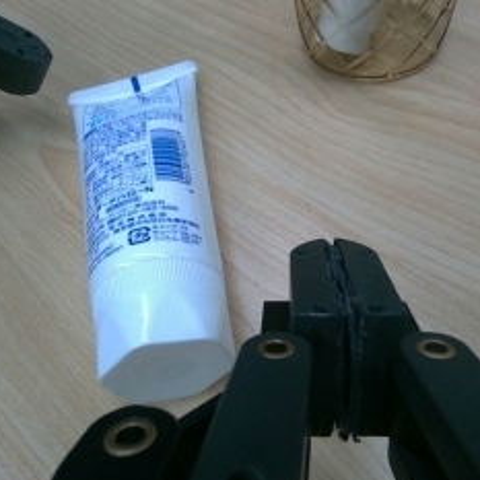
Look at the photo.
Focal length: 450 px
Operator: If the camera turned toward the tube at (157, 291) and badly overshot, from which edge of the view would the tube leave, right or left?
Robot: right
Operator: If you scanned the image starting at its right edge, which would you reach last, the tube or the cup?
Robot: the tube
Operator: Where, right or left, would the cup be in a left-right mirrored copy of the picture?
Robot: left
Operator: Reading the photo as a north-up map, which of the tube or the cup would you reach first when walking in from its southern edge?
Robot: the tube
